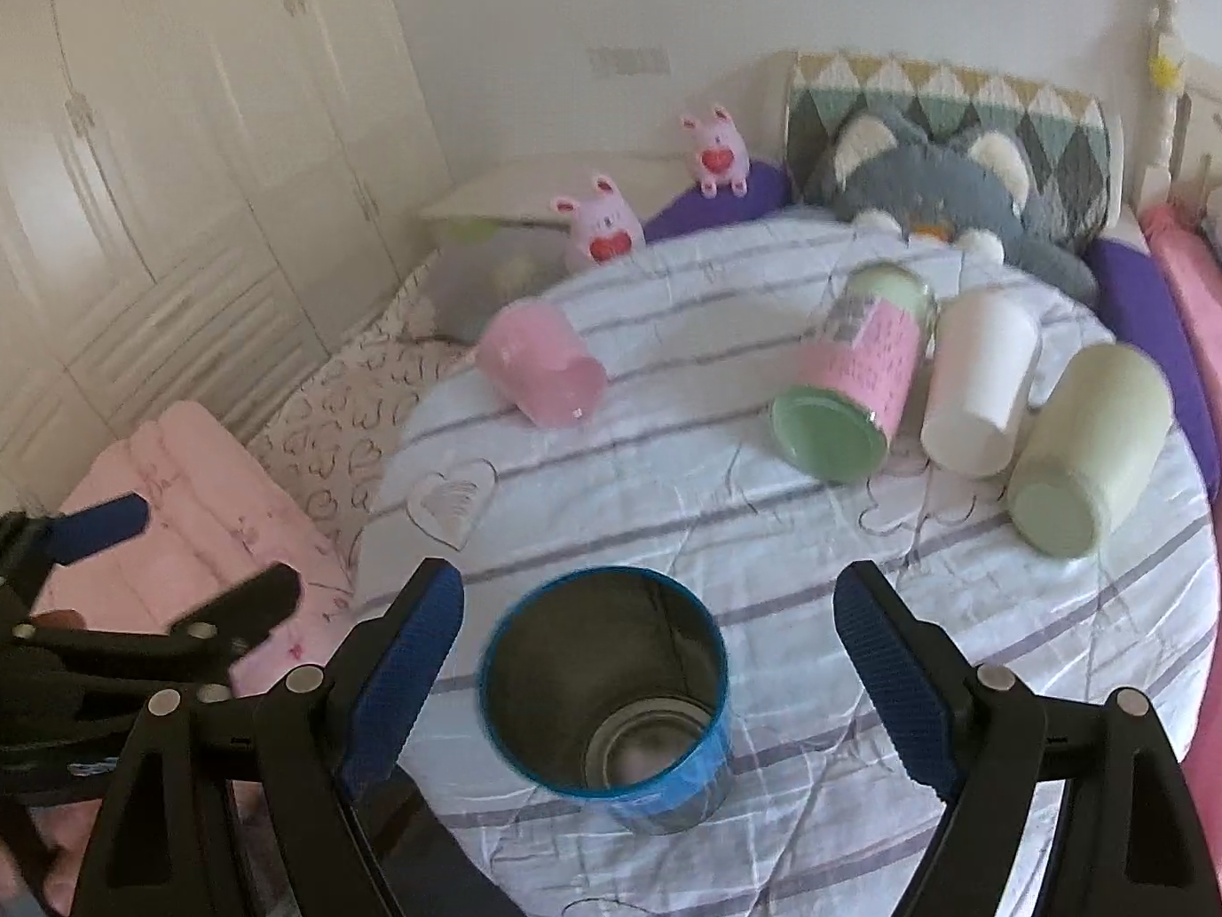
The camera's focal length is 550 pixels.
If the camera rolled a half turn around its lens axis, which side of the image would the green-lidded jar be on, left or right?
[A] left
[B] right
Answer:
[A]
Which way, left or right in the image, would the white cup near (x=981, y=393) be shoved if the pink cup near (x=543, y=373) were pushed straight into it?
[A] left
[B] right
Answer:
[B]
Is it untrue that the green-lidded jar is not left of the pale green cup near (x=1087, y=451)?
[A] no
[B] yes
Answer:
[B]
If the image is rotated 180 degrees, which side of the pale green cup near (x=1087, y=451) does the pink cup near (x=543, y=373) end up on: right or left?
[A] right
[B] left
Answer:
[A]
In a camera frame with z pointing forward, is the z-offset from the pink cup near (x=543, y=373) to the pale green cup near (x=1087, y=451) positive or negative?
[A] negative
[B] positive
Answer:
[A]
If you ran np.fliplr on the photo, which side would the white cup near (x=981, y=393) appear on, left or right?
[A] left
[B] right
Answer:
[A]
